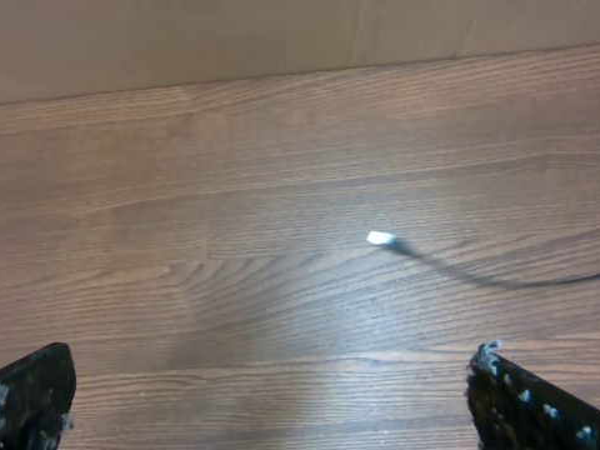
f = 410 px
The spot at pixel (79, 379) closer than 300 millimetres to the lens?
no

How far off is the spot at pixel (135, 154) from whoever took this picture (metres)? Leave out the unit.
0.53

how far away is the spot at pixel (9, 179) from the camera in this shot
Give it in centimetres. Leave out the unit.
52

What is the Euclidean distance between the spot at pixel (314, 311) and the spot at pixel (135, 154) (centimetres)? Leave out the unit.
31

